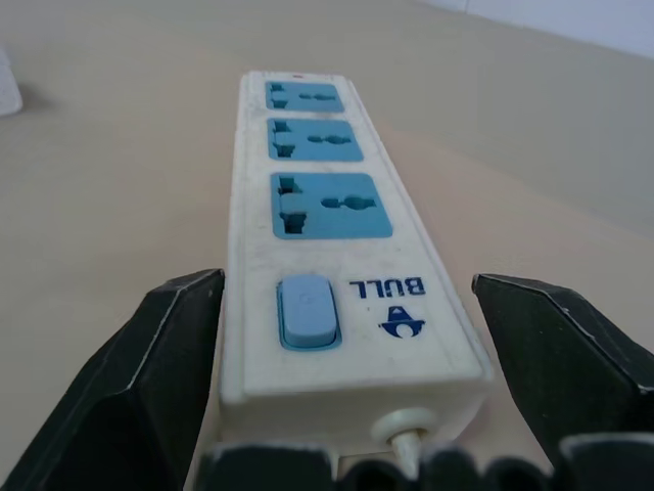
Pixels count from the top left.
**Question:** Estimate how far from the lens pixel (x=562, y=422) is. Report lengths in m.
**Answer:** It's 0.071 m away.

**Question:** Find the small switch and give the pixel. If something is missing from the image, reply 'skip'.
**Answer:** (x=305, y=312)

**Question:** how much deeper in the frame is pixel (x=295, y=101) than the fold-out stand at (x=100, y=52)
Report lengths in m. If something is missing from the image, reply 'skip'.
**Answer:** skip

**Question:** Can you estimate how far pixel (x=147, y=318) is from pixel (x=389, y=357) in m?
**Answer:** About 0.048 m.

